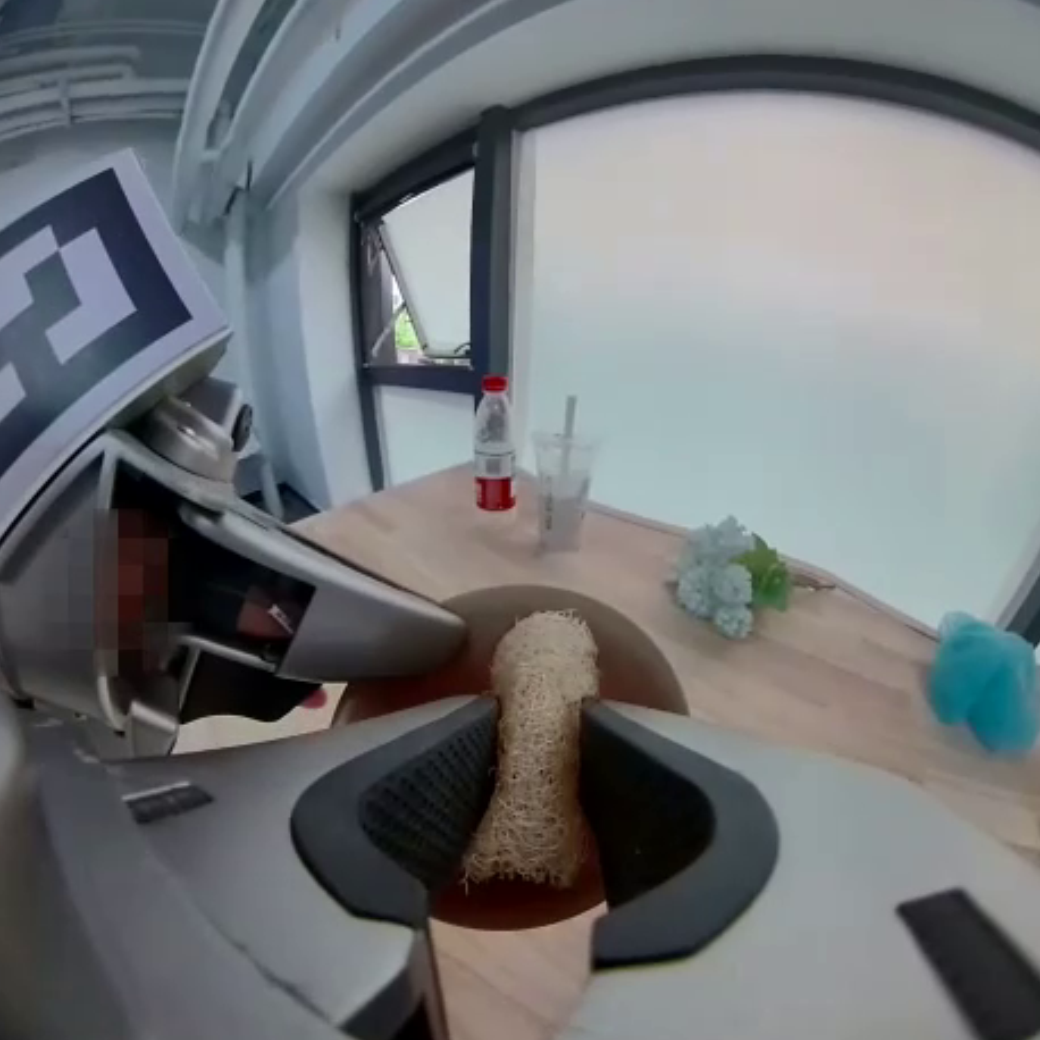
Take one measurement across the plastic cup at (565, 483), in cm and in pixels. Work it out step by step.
Physical span ≈ 15.7 cm
Opposite edges: (565, 434), (565, 550)
Span in pixels = 550 - 434 = 116 px
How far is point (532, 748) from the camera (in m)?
0.09
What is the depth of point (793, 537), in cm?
74.8
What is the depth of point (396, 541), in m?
0.47
